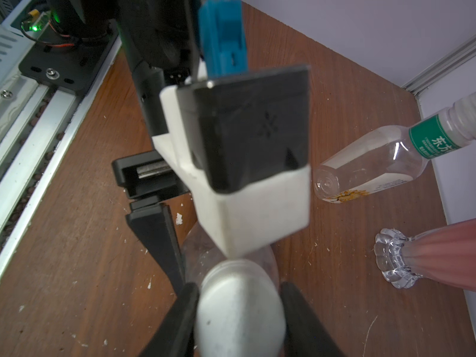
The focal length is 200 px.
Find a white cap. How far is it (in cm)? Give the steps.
Pixel: (240, 316)
Edges: (197, 308), (283, 308)
Apparent span = 283 - 197 = 86 px
Physical span ≈ 3.5 cm
Distance = focal length · physical span / apparent span = 200 · 3.5 / 86 = 8.1 cm
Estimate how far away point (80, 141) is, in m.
0.242
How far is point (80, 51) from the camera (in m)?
0.270
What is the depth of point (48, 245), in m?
0.202
